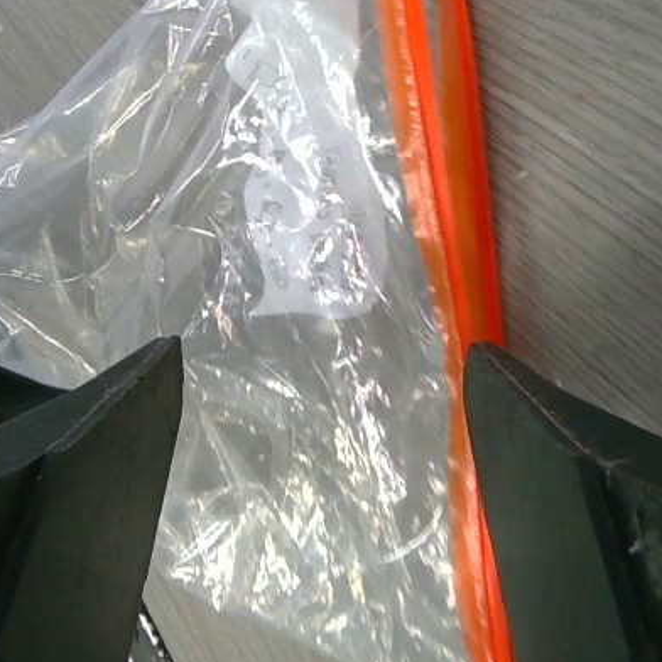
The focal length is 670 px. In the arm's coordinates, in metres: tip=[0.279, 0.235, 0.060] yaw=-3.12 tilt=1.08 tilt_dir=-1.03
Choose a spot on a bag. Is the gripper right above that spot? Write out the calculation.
Bag: at (255, 184)
Where the gripper would land: (438, 336)
Gap right in the image ≈ -0.074 m
Gap up in the image ≈ 0.048 m
Image right, in the arm's axes = (cos(yaw), sin(yaw)) = (cos(-3.12), sin(-3.12)) = (-1.000, -0.022)
Image up, in the arm's axes = (-sin(yaw), cos(yaw)) = (0.022, -1.000)
Move = gap right × image right + gap up × image up = -0.074 × (-1.000, -0.022) + 0.048 × (0.022, -1.000) = (0.075, -0.046) m
New position = tip + move = (0.279, 0.235) + (0.075, -0.046) = (0.354, 0.189) m
Length of the move = √(0.075² + (-0.046)²) = 0.088 m
Lined up (within 0.02 m)? 0.088 ≥ 0.02, so no
